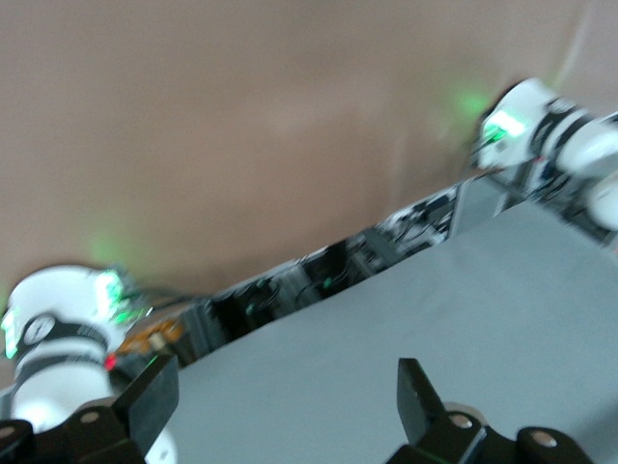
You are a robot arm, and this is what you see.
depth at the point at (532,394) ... 79.7 centimeters.
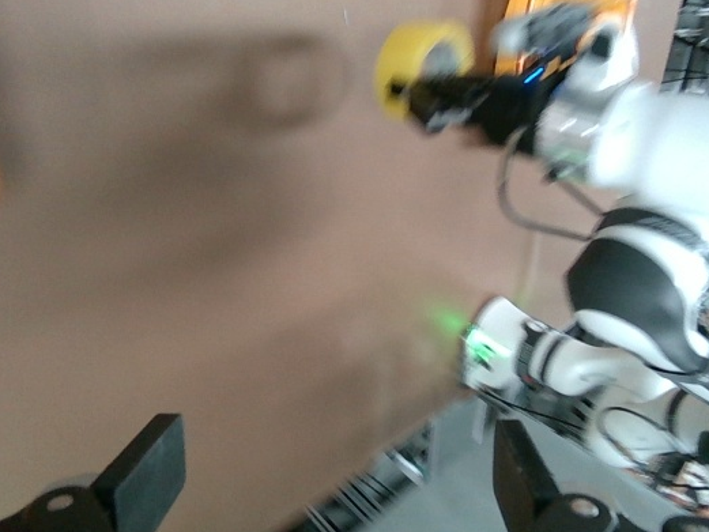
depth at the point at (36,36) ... 46.3 centimeters.
